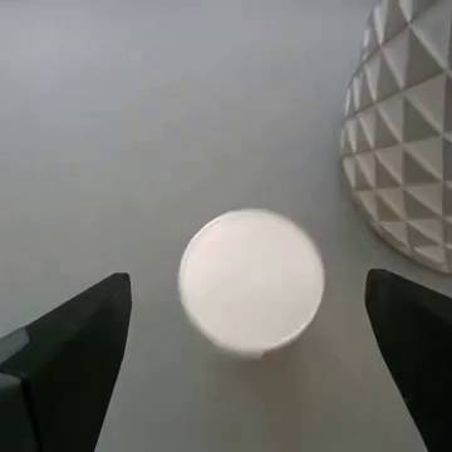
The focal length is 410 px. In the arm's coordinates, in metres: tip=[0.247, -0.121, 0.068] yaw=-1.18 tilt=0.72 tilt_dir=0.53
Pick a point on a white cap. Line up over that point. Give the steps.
White cap: at (250, 268)
Where the gripper would land: (260, 305)
Offset right in the picture ≈ -0.004 m
Offset up in the picture ≈ 0.012 m
Picture right, in the arm's axes = (cos(yaw), sin(yaw)) = (cos(-1.18), sin(-1.18)) = (0.381, -0.925)
Picture up, in the arm's axes = (-sin(yaw), cos(yaw)) = (0.925, 0.381)
Move = offset right * picture right + offset up * picture up = -0.004 * (0.381, -0.925) + 0.012 * (0.925, 0.381) = (0.010, 0.008) m
New position = tip + move = (0.247, -0.121) + (0.010, 0.008) = (0.257, -0.113) m
Length of the move = sqrt(0.010^2 + 0.008^2) = 0.013 m
Lined up to begin with (within 0.02 m)? 0.013 < 0.02, so yes
